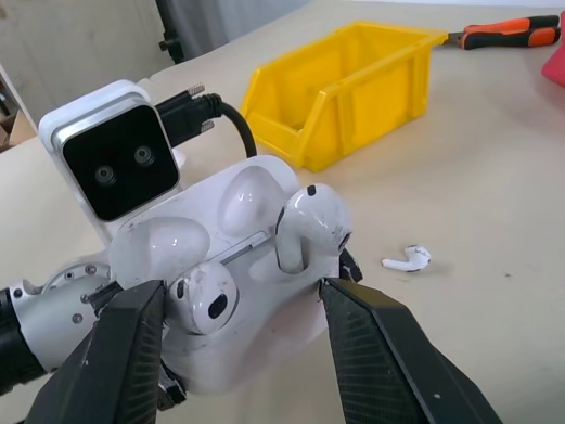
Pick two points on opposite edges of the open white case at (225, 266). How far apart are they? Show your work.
True size ≈ 5.7 cm
Opposite edges: (185, 190), (276, 362)
Apparent size = √((276 − 185)² + (362 − 190)²) = 195 px
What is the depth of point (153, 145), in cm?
17.4
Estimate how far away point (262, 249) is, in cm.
11.3
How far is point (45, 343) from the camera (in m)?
0.198
